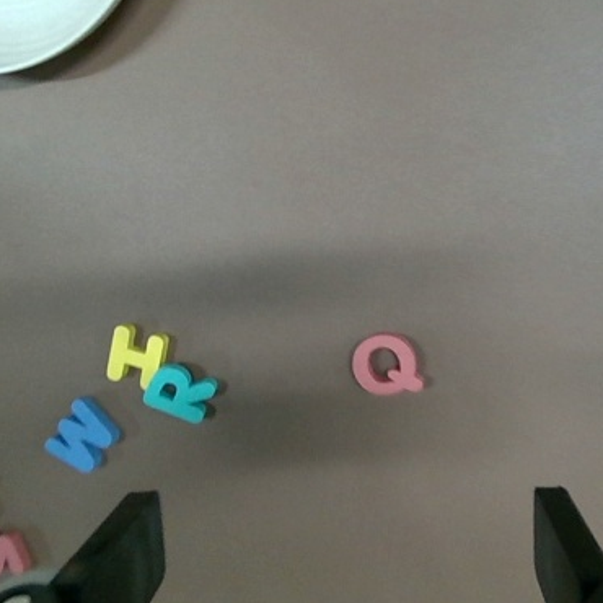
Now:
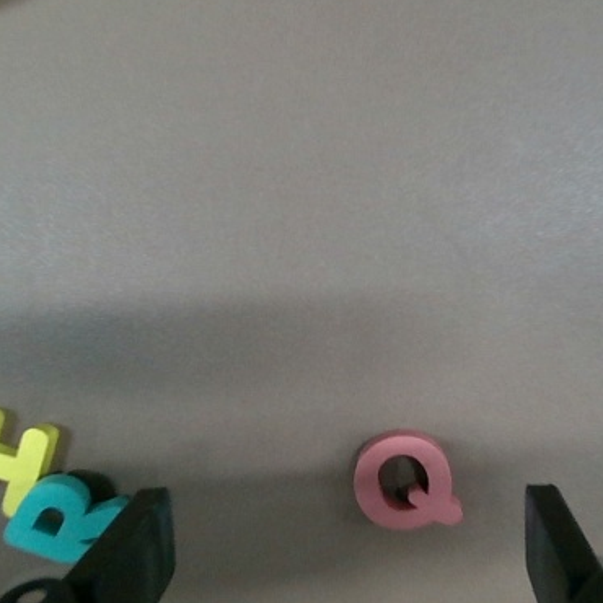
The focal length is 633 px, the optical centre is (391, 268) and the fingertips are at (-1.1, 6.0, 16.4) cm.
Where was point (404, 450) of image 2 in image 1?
[384, 344]
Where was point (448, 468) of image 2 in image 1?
[414, 355]
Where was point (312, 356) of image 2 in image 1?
[323, 285]
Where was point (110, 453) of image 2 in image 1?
[200, 350]
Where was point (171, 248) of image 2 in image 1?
[230, 218]
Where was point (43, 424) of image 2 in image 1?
[159, 333]
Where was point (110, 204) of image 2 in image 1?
[189, 191]
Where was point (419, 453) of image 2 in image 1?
[394, 346]
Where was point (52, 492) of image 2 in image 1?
[169, 374]
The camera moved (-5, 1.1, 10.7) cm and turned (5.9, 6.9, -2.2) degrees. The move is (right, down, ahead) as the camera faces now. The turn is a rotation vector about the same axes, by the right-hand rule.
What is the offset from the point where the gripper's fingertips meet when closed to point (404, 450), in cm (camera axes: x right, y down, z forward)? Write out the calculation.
In image 1: (384, 344)
Lens distortion: small
With the camera's turn undone = (384, 344) rotated by (-5.9, -6.9, 2.2) degrees = (302, 410)
Disparity in x = 302 - 404 = -102 px
Pixels from centre = 302 - 391 = -89 px
Depth = (focal length · move right - pixels from centre · move ahead) / disparity = (633 · (-5) - (-89) · 10.7) / (-102) = (-3165 - (-952.3)) / (-102) = -2212.7 / (-102) = 21.7 cm
Right of the camera = (x - centre x) · depth / focal length = (404 - 391) · 21.7 / 633 = 0.4 cm
Down from the camera = (y - centre y) · depth / focal length = (450 - 268) · 21.7 / 633 = 6.2 cm
From the fingertips = (right, down, depth) - fingertips = (0.4, 6.2, 21.7) - (-1.1, 6.0, 16.4) = (1.5, 0.2, 5.3) cm
Between the fingers? no
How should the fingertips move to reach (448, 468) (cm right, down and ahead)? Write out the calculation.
In image 1: (414, 355)
Lens distortion: small
With the camera's turn undone = (414, 355) rotated by (-5.9, -6.9, 2.2) degrees = (333, 422)
Disparity in x = 333 - 448 = -115 px
Pixels from centre = 333 - 391 = -58 px
Depth = (focal length · move right - pixels from centre · move ahead) / disparity = (633 · (-5) - (-58) · 10.7) / (-115) = (-3165 - (-620.6)) / (-115) = -2544.4 / (-115) = 22.1 cm
Right of the camera = (x - centre x) · depth / focal length = (448 - 391) · 22.1 / 633 = 2.0 cm
Down from the camera = (y - centre y) · depth / focal length = (468 - 268) · 22.1 / 633 = 7.0 cm
From the fingertips = (right, down, depth) - fingertips = (2.0, 7.0, 22.1) - (-1.1, 6.0, 16.4) = (3.1, 1.0, 5.7) cm
Between the fingers? no
